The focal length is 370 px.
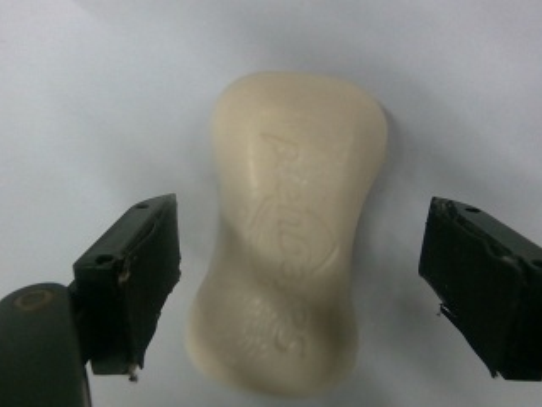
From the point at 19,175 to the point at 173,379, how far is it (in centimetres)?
9.0

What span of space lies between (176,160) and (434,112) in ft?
0.29

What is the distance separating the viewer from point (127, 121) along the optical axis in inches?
4.96

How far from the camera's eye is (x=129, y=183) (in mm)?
127

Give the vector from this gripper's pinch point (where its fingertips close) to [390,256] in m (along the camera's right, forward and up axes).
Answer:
(0.035, 0.017, -0.012)

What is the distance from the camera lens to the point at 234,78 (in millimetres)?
125

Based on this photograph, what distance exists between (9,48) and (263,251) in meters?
0.11

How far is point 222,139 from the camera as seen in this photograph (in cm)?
10.2

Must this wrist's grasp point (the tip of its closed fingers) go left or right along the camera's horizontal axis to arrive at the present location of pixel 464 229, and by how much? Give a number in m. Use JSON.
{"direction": "right", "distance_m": 0.035}

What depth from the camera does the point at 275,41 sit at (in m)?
0.12

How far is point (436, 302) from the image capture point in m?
0.13

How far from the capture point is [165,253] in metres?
0.09

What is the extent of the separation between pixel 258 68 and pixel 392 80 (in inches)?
1.80

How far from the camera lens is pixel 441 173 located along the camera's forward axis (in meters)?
0.13

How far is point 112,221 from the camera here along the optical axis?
0.419 feet

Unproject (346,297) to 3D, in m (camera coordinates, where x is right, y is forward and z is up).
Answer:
(0.021, 0.103, -0.026)

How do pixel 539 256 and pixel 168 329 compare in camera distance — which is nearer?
pixel 539 256

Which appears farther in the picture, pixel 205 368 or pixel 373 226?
pixel 373 226

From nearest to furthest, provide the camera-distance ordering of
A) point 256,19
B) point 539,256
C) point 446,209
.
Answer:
point 539,256 → point 446,209 → point 256,19

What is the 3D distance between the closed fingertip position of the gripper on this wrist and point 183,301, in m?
0.05

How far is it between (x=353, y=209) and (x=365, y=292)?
43 millimetres

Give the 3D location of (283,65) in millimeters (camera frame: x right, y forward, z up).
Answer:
(4, 125, 47)

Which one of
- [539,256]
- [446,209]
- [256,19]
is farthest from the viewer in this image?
[256,19]

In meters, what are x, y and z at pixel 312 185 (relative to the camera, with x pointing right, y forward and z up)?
(0.011, 0.095, 0.005)

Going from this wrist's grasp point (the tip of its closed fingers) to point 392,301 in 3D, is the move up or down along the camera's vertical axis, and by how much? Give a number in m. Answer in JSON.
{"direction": "down", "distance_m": 0.028}

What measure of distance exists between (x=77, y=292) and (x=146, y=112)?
7.8 cm
